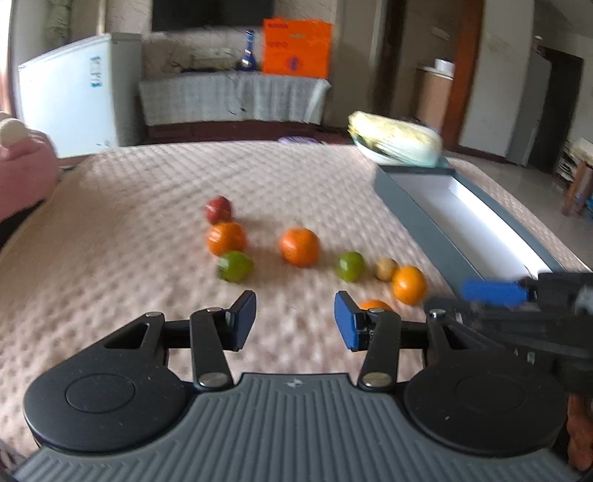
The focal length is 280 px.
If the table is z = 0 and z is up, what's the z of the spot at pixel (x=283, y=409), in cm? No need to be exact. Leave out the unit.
13
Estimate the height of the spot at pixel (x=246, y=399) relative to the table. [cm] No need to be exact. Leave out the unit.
13
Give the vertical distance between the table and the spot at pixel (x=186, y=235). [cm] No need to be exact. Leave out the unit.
0
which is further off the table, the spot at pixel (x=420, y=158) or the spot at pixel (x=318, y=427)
spot at pixel (x=318, y=427)
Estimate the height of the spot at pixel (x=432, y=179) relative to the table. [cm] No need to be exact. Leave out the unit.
2
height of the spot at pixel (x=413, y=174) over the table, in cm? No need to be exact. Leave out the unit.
3
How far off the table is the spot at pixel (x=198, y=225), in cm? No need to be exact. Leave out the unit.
0
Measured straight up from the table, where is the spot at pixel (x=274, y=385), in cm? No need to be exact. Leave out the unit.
12
